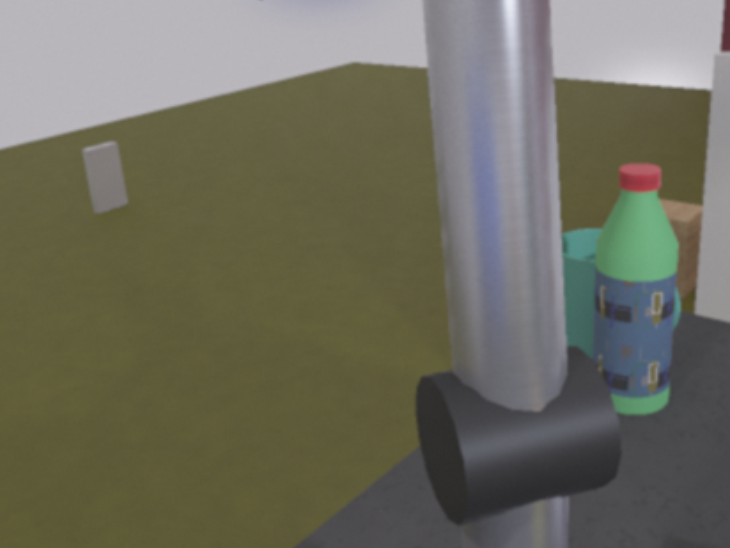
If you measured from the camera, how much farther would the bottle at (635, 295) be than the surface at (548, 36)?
approx. 35.7 centimetres
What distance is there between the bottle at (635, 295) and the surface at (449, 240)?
approx. 37.9 centimetres
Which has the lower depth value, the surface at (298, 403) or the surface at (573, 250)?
the surface at (573, 250)
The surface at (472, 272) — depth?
approx. 29.1 centimetres
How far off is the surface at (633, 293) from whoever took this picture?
approx. 63.2 centimetres
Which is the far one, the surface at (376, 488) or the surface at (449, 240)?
the surface at (376, 488)
